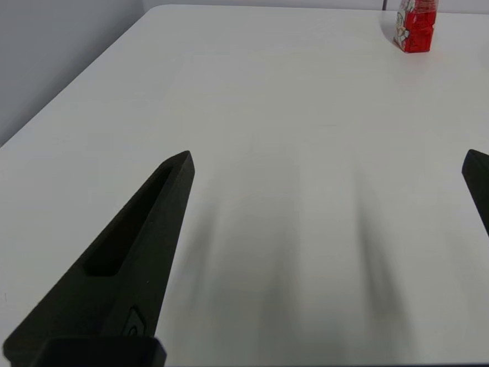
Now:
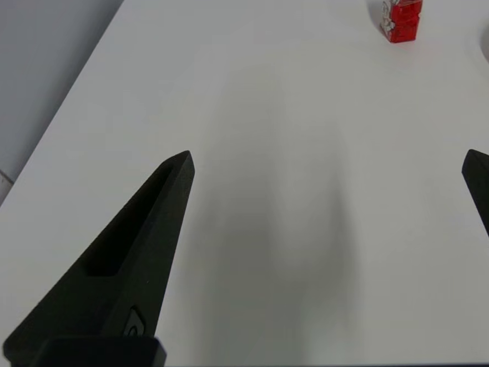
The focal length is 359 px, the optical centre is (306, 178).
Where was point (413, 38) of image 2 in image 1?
[427, 48]
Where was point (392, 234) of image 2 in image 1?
[415, 213]
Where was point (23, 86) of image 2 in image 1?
[29, 62]
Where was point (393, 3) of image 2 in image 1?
[407, 11]
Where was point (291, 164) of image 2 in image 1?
[302, 145]
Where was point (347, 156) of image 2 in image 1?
[363, 141]
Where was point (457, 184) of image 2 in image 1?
hidden
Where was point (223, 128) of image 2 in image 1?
[231, 113]
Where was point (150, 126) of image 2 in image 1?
[154, 109]
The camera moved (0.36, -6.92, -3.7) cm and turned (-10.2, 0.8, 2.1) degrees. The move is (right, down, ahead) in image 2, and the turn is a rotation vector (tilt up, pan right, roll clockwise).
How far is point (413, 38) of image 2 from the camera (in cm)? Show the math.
In image 1: (427, 48)
Lens distortion: small
With the camera's turn undone = (427, 48) rotated by (10.2, -0.8, -2.1) degrees = (425, -34)
Disparity in y = -34 - 38 = -72 px
Pixels from centre = -34 - 178 = -212 px
Depth = (focal length × move down - pixels from centre × move ahead) / disparity = (359 × (-6.92) - (-212) × (-3.7)) / (-72) = (-2484.28 - 784.4) / (-72) = -3268.68 / (-72) = 45.4 cm
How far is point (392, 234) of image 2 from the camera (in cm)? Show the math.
In image 1: (415, 213)
Lens distortion: small
With the camera's turn undone = (415, 213) rotated by (10.2, -0.8, -2.1) degrees = (410, 145)
Disparity in y = 145 - 234 = -89 px
Pixels from centre = 145 - 178 = -33 px
Depth = (focal length × move down - pixels from centre × move ahead) / disparity = (359 × (-6.92) - (-33) × (-3.7)) / (-89) = (-2484.28 - 122.1) / (-89) = -2606.38 / (-89) = 29.3 cm
